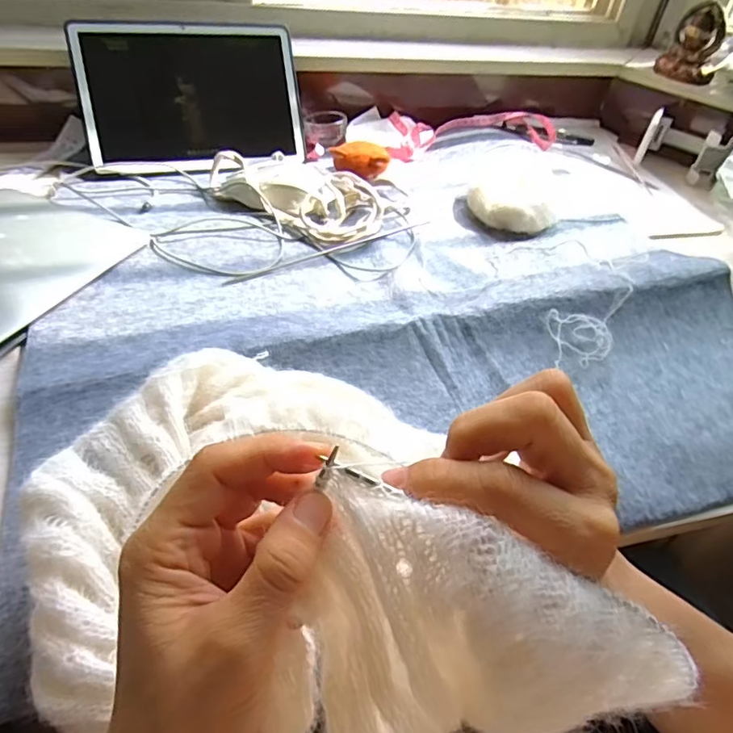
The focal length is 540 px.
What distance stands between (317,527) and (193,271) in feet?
1.220

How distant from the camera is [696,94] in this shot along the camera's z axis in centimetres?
71.3

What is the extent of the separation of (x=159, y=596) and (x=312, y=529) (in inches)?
2.03

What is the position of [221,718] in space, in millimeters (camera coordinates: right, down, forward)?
(-43, 105, 162)

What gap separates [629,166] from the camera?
736 mm

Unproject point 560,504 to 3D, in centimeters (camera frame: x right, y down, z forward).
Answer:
(6.4, 4.6, 17.8)

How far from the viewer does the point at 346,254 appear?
1.745ft

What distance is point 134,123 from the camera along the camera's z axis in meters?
0.605

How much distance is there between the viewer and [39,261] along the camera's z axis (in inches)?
18.35

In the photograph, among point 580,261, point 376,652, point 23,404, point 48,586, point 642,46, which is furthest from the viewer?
point 642,46

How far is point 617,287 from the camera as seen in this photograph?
47.5cm

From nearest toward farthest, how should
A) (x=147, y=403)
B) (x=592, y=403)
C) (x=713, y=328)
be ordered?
(x=147, y=403) < (x=592, y=403) < (x=713, y=328)

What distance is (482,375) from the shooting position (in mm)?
427

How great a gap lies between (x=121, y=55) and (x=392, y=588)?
64.7 cm

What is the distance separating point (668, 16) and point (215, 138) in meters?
0.705

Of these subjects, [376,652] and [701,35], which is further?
[701,35]

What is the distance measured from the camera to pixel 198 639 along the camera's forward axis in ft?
0.534

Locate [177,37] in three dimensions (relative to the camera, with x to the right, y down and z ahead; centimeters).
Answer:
(-21.2, -36.8, 60.2)

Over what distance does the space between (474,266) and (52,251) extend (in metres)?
0.391

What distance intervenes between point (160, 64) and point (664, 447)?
634 mm

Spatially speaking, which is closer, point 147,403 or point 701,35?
point 147,403

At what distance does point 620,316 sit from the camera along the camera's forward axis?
472mm

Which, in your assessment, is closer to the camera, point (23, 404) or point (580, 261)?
point (23, 404)
